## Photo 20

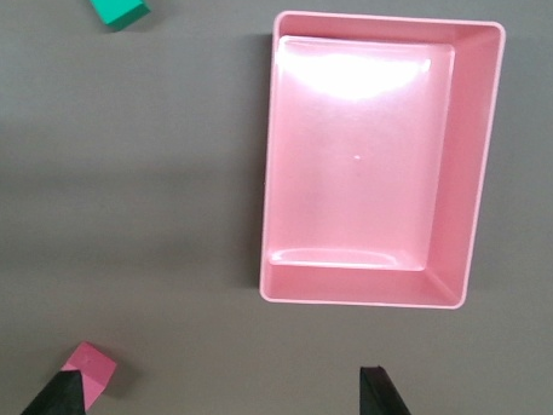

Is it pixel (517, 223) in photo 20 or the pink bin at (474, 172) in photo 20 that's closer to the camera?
the pink bin at (474, 172) in photo 20
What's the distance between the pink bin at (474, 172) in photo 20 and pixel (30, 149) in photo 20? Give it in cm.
54.8 centimetres
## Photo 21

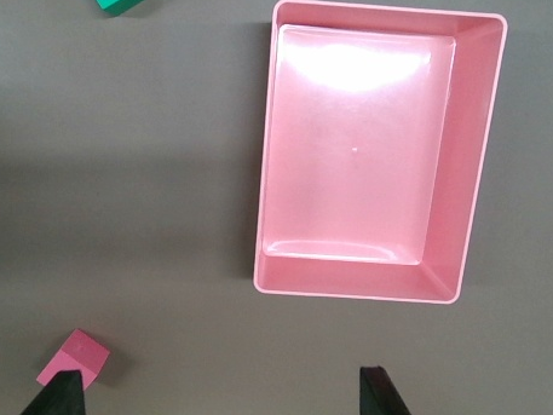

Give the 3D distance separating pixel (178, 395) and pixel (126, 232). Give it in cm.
26.0 centimetres
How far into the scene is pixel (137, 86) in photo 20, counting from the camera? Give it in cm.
58.0 centimetres
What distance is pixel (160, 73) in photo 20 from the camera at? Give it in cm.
57.8 centimetres
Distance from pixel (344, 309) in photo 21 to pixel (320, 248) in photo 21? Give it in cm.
9.7 centimetres
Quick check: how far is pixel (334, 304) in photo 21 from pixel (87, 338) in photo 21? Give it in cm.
35.4 centimetres
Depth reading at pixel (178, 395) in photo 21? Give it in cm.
68.9 centimetres
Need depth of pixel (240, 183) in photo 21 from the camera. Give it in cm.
61.3 centimetres
